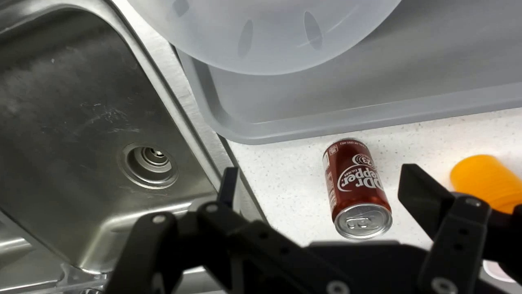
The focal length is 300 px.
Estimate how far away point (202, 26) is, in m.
0.23
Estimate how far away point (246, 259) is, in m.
0.09
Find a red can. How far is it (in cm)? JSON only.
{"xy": [359, 205], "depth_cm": 27.7}
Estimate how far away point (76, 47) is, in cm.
43.5
